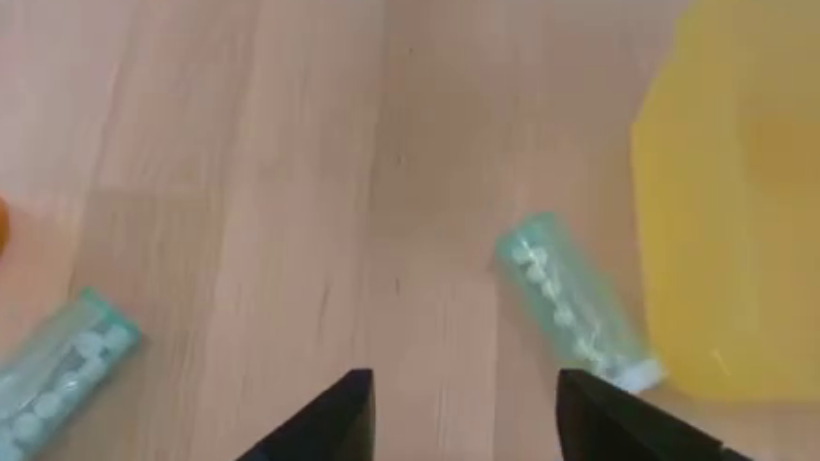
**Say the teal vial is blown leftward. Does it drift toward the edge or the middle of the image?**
the middle

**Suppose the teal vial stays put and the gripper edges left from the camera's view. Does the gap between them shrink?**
no

